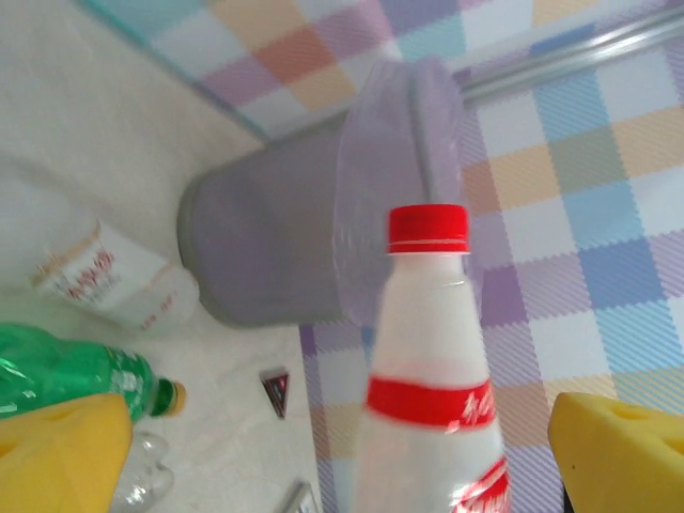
[request] Pick the farther one: the translucent grey-purple bin @ [267, 257] or the red cap @ [428, 228].
[reply] the translucent grey-purple bin
[request] How far is point [191, 485] from me, looking through this camera (centimeters)?
[reply] 40.0 centimeters
[request] What's the range from the camera to the white bottle @ [428, 363] (centimeters)?
[reply] 13.8 centimeters
[request] The green bottle @ [64, 369] is how far from the camera (centimeters)?
[reply] 25.8 centimeters
